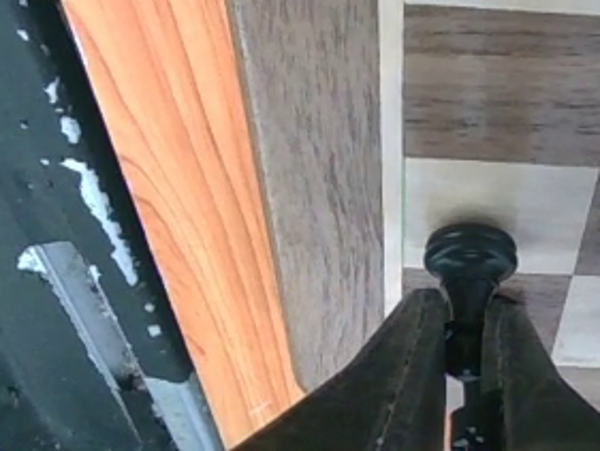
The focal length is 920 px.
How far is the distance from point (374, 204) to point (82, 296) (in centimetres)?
10.4

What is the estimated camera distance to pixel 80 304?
0.774 feet

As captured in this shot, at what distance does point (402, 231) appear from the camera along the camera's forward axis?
156mm

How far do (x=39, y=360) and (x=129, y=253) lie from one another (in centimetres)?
5.9

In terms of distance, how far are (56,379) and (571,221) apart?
0.541 feet

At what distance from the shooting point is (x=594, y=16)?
0.377 ft

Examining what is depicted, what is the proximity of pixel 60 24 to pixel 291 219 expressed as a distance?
5.3 centimetres

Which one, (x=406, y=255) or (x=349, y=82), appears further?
(x=406, y=255)

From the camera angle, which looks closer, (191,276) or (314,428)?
(314,428)

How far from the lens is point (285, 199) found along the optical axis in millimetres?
154

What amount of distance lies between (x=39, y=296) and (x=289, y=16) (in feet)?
0.435

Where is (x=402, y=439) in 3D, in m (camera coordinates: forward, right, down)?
(0.092, 0.010, 0.021)

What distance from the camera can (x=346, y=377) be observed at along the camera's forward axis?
110mm

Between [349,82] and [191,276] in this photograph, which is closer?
[349,82]

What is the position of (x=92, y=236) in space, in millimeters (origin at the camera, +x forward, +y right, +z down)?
(213, -43, 2)

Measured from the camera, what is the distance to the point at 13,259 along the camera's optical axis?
22.3cm

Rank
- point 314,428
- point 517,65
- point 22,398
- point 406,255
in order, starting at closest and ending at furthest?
point 314,428 → point 517,65 → point 406,255 → point 22,398

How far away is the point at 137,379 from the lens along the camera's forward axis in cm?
26.2

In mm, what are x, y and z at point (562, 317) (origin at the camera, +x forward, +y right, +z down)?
(171, 50, 18)

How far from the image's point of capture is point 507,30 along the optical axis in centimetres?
11.9

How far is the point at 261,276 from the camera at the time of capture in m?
0.216

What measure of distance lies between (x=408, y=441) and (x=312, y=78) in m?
0.056

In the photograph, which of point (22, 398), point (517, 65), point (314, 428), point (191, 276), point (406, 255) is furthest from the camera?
point (22, 398)
